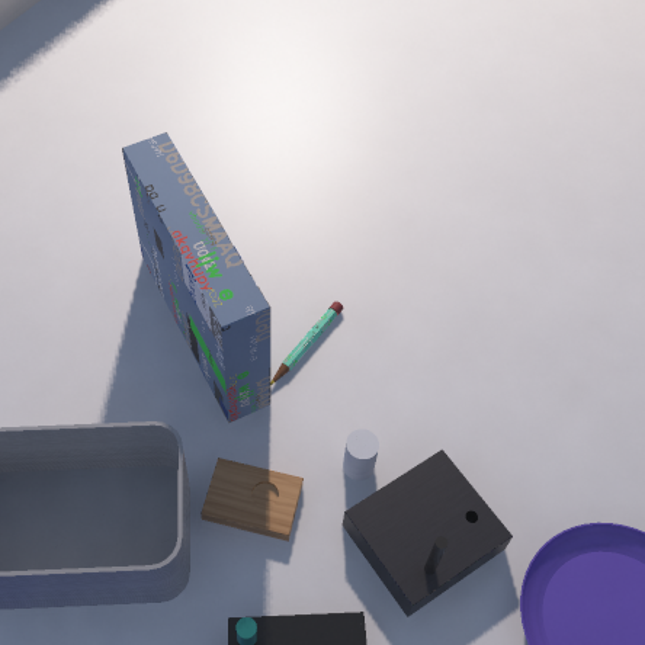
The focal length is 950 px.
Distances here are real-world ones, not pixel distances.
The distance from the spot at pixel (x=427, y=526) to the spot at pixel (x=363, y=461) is 6.5 cm.
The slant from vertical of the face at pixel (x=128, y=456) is 0 degrees.
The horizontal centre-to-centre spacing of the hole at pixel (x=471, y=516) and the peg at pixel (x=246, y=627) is 18.2 cm.
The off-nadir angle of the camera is 32 degrees.
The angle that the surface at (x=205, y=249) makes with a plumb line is 90 degrees.
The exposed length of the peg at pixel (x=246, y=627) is 2.4 cm.
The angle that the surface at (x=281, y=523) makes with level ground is 1 degree.
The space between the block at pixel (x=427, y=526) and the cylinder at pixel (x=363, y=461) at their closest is 2.0 cm.
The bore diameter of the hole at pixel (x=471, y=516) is 0.9 cm.
